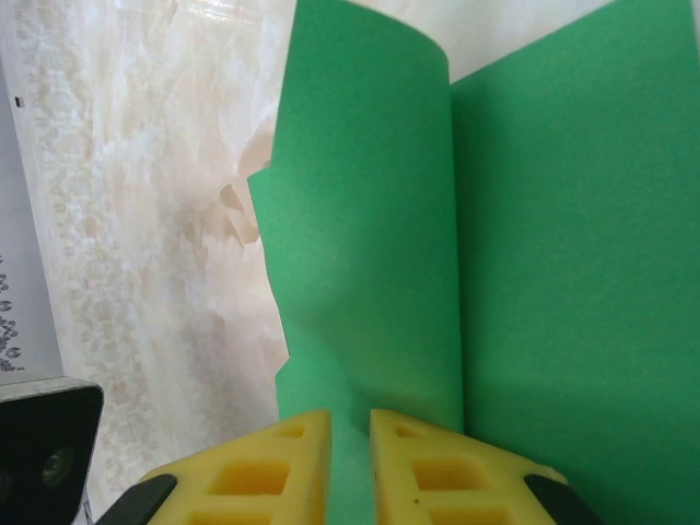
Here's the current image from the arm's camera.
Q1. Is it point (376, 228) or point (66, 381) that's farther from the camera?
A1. point (66, 381)

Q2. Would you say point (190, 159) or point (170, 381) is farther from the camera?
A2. point (170, 381)

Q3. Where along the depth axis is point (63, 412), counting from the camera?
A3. 10.8 cm

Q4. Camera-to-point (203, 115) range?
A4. 13.9 cm

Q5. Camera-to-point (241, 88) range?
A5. 12.0 cm

